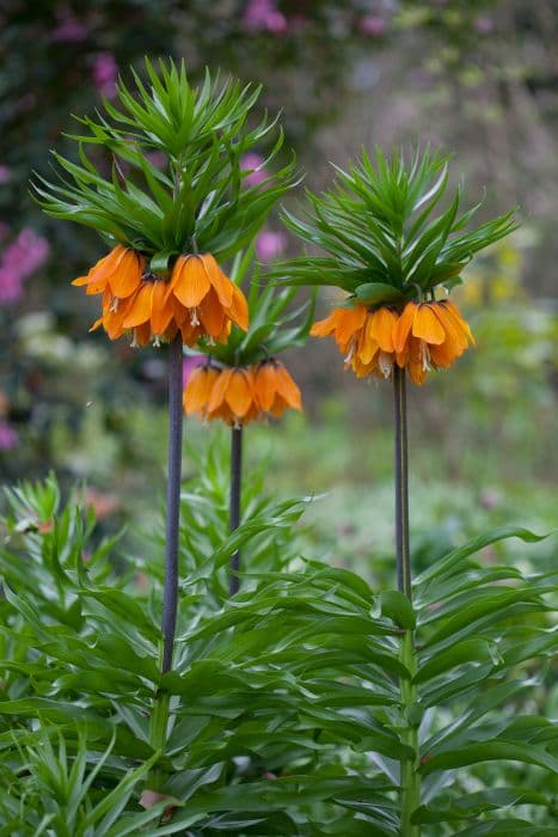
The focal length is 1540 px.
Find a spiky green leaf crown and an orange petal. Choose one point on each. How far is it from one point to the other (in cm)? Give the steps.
Spiky green leaf crown: at (186, 175), depth: about 132.3 cm
Orange petal: at (218, 280), depth: about 134.6 cm
Offset across the image: about 9.2 cm
Depth offset = 134.6 - 132.3 = 2.3 cm
Distance = sqrt(offset across the image^2 + depth offset^2) = sqrt(9.2^2 + 2.3^2) = 9.5 cm
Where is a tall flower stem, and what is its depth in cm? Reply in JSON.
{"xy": [404, 588], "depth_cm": 144.9}
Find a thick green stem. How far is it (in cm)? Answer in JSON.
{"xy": [171, 556], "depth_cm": 141.5}
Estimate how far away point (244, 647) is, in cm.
139.3
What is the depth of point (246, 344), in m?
1.573
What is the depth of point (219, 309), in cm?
138.6
